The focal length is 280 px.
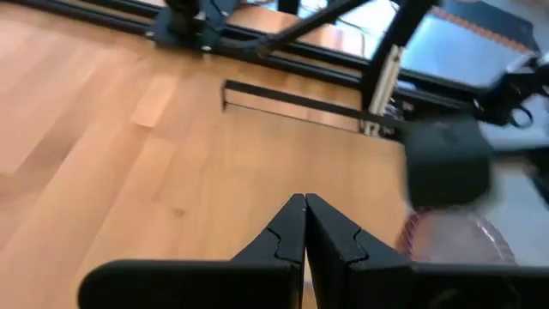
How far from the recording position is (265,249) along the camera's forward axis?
6.3cm

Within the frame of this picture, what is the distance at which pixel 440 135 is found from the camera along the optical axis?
0.153m

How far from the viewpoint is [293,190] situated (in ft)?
0.841

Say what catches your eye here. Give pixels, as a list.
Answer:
- blurred pink holder (458, 238)

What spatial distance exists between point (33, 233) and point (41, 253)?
0.096 feet

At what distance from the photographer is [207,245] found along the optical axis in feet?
0.731

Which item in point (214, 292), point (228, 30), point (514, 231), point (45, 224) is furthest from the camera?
point (514, 231)

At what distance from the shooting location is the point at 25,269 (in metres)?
0.323

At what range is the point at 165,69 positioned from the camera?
50.0 cm

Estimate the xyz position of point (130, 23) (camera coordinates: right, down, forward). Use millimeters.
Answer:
(-279, -255, 525)

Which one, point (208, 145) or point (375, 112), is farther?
point (375, 112)

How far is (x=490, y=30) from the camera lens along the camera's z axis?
2325 mm

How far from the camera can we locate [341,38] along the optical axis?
23.93 inches

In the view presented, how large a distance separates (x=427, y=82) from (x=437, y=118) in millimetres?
72

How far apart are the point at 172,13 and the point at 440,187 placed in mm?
502

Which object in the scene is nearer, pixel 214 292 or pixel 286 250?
pixel 214 292

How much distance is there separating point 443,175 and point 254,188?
6.17 inches

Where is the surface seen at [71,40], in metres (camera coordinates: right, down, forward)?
(-0.377, -0.214, 0.504)
